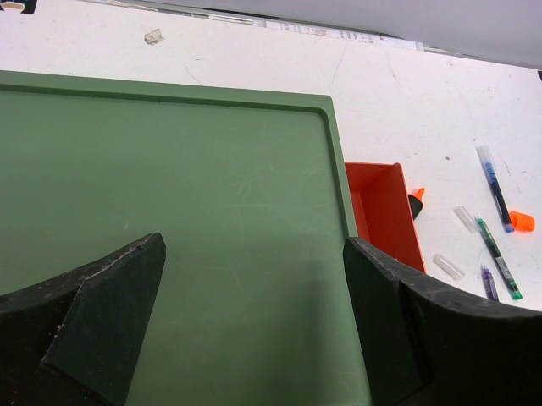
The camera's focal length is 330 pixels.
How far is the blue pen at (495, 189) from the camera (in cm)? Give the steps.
Physical size ≈ 14.4 cm
Edge pixels: (482, 146), (508, 232)
Size in the image = √((508 - 482)² + (232 - 146)²) = 90 px
Distance = focal length × physical size / size in the image = 330 × 14.4 / 90 = 52.8 cm
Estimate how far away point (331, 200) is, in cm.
18.3
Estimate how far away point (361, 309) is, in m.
0.12
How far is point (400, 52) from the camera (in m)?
0.57
